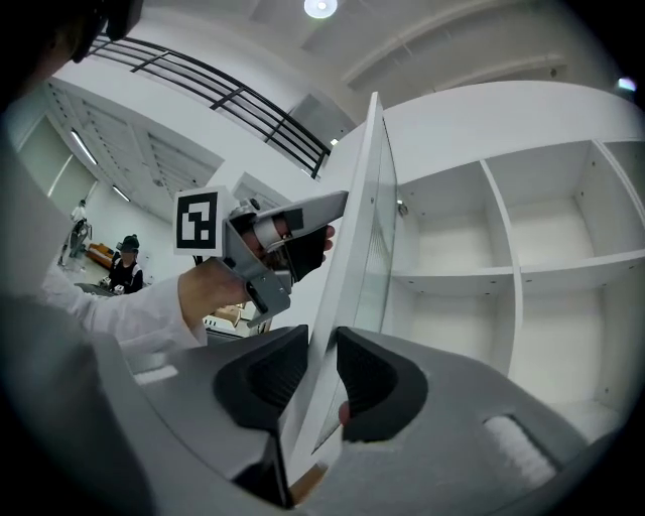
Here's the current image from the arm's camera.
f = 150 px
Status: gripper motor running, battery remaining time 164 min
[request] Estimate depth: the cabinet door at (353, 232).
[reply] 4.7 inches
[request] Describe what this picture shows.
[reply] A gripper's jaws are around the edge of an open white cabinet door beside empty shelves, while a person's hand holds another device with a square black-and-white marker on it.
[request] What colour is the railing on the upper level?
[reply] The railing is black.
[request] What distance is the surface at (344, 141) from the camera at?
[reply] 68.4 inches
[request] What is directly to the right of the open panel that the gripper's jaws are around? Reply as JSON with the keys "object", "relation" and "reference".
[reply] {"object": "shelving compartments", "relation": "right of", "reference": "open panel"}
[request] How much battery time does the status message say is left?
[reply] 164 min
